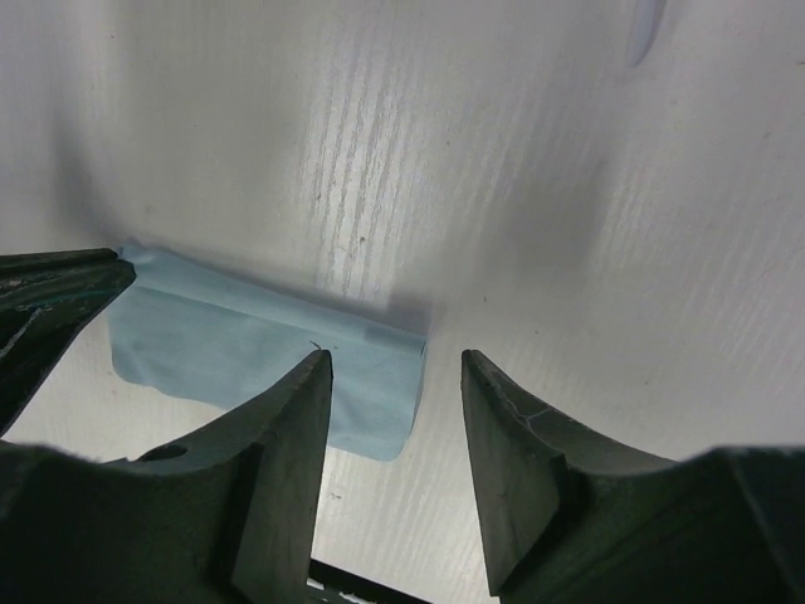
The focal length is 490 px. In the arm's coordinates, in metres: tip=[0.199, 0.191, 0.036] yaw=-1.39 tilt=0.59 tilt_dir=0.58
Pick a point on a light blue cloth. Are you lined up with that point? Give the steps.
Light blue cloth: at (205, 336)
Going straight down, the gripper lands at: (417, 324)
Offset right in the picture ≈ -0.089 m
Offset up in the picture ≈ -0.014 m
Picture right, in the arm's axes = (cos(yaw), sin(yaw)) = (cos(-1.39), sin(-1.39)) = (0.180, -0.984)
Picture up, in the arm's axes = (-sin(yaw), cos(yaw)) = (0.984, 0.180)
Move = offset right × picture right + offset up × picture up = -0.089 × (0.180, -0.984) + (-0.014) × (0.984, 0.180) = (-0.030, 0.085) m
New position = tip + move = (0.199, 0.191) + (-0.030, 0.085) = (0.169, 0.276) m
Length of the move = √((-0.030)² + 0.085²) = 0.090 m
Lined up (within 0.02 m)? 0.090 ≥ 0.02, so no
